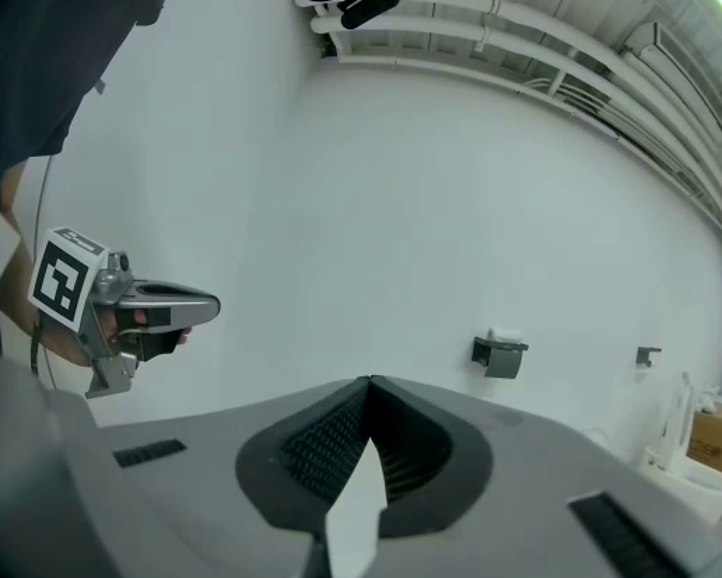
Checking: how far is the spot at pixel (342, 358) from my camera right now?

826 mm

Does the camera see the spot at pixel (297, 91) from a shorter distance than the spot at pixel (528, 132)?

no

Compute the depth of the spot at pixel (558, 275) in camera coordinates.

746 mm

